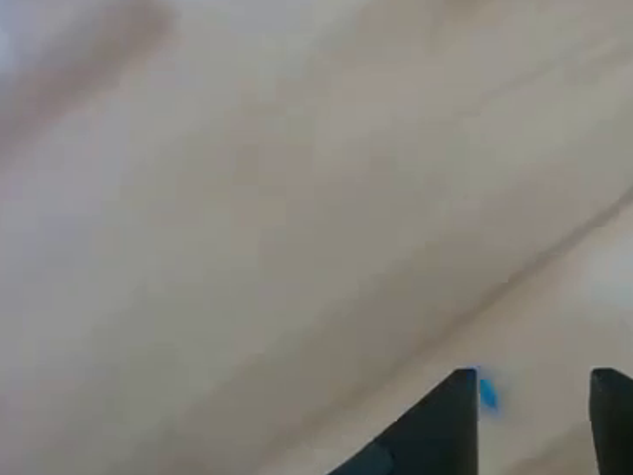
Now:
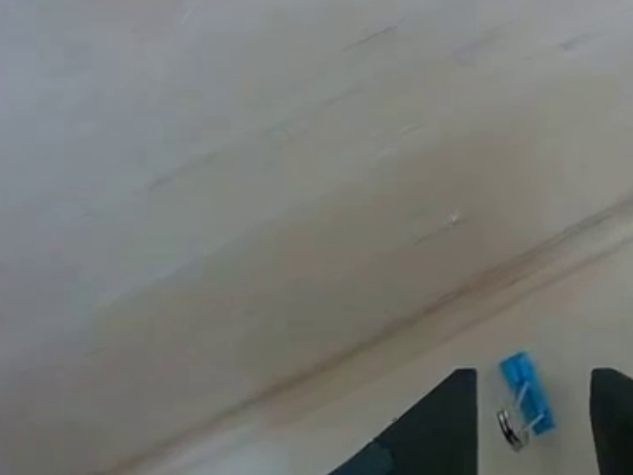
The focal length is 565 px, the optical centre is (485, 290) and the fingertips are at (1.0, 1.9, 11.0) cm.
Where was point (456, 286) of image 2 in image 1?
[440, 324]
